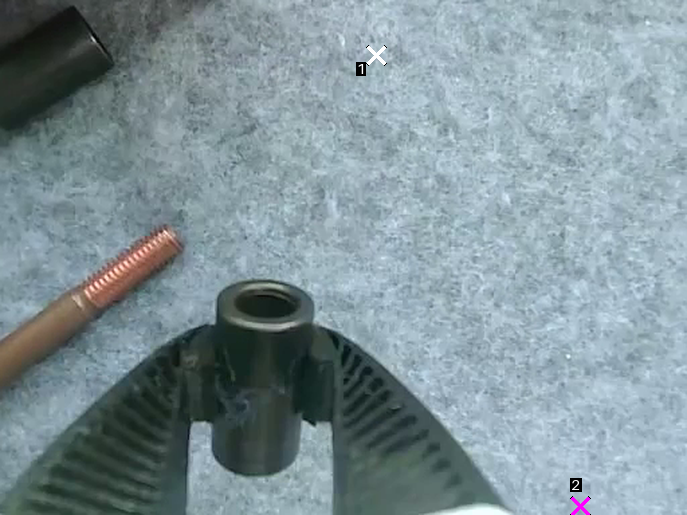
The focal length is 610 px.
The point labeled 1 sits 165 millimeters from the camera.
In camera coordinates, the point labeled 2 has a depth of 161 millimeters.
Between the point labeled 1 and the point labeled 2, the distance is 128 millimeters.
